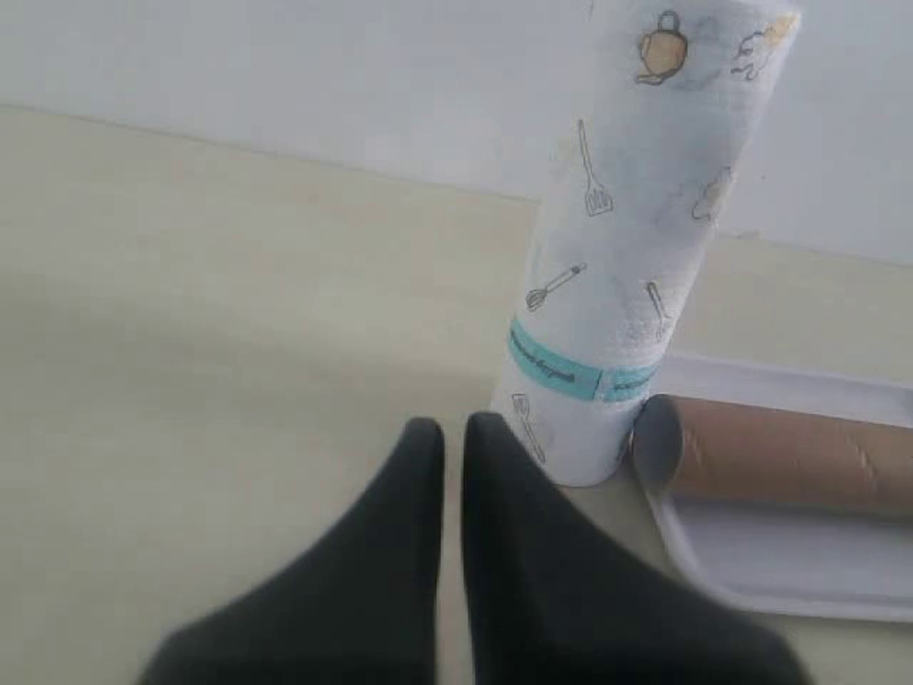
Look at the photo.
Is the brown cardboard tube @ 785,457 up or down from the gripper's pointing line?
down
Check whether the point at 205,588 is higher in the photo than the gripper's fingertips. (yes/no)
No.
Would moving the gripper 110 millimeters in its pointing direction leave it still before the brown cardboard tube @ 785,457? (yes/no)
Yes.
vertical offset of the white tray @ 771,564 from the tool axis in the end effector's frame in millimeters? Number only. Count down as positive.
171
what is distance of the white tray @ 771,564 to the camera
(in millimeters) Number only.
355
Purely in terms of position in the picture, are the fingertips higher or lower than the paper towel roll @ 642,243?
Lower.
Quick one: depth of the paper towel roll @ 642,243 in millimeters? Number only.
298
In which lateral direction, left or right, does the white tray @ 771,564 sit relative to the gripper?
right
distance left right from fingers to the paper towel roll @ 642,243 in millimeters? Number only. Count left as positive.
-78
